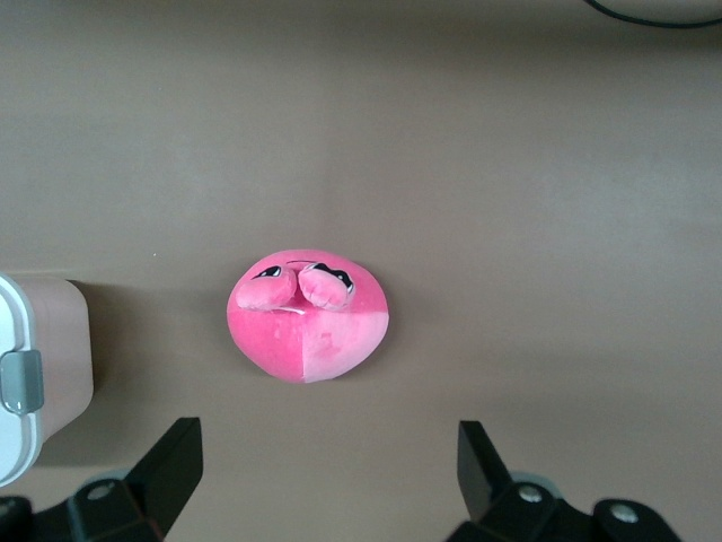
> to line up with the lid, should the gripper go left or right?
Left.
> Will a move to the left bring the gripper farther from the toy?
No.
